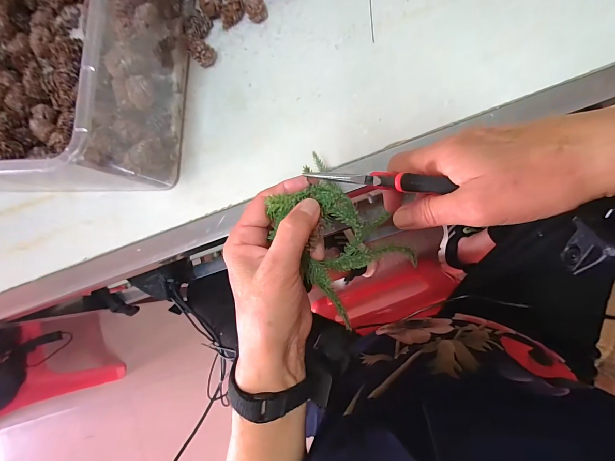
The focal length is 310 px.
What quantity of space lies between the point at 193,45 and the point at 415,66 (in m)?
0.24

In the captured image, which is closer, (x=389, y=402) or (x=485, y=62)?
(x=389, y=402)

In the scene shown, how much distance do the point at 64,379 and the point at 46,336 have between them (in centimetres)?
20.3

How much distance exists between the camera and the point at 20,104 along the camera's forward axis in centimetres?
34.5

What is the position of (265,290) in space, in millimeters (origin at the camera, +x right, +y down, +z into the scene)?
(-27, 39, 201)

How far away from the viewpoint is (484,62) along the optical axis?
0.31 meters

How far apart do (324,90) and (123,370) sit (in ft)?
4.23

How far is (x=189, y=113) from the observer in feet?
1.18

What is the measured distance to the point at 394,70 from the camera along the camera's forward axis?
0.33m

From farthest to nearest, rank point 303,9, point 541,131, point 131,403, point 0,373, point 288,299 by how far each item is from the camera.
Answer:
point 131,403
point 0,373
point 303,9
point 288,299
point 541,131

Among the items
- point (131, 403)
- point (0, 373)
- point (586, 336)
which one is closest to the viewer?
point (586, 336)

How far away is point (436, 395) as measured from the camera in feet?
0.81

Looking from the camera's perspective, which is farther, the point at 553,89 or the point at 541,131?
the point at 553,89

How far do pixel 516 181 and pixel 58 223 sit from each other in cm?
48.5

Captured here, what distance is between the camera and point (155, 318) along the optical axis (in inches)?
48.68

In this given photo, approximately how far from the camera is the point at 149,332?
4.007 ft

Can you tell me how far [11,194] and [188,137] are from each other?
24.1 cm

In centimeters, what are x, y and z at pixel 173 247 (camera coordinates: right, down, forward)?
(-14.8, 1.9, 34.5)

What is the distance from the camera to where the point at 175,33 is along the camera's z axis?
13.17 inches

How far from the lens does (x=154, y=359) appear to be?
126.4 centimetres

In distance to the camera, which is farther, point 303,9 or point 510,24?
point 303,9

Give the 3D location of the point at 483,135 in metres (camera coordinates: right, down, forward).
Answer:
(0.103, -0.055, 0.182)

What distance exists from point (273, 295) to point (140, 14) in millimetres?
294
